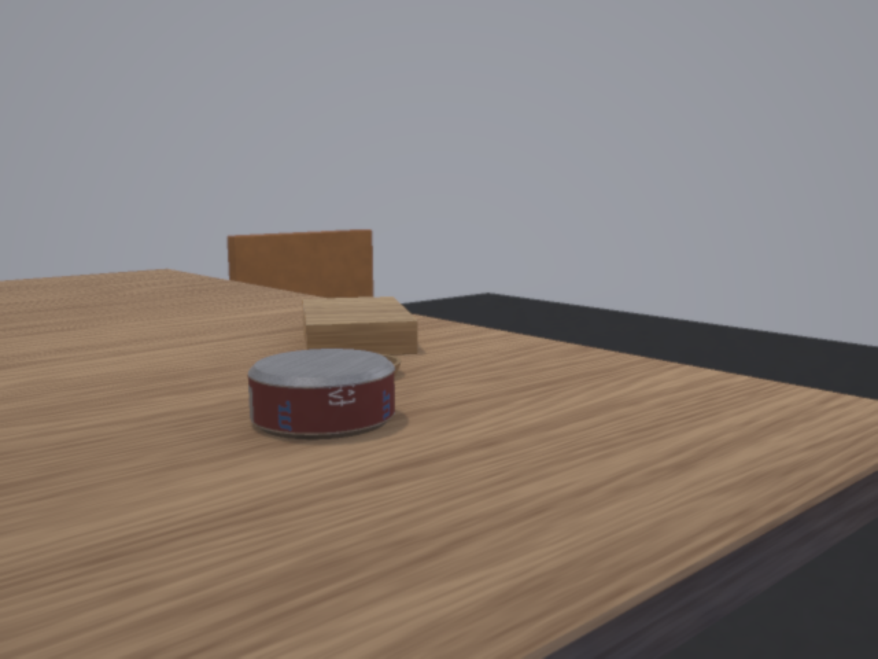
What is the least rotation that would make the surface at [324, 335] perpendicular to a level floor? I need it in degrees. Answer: 0
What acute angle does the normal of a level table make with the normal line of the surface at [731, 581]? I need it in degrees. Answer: 90
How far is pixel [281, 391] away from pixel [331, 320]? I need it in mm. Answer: 227
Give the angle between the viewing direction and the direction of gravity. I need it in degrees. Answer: 80
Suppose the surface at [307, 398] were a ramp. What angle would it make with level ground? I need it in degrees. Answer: 90
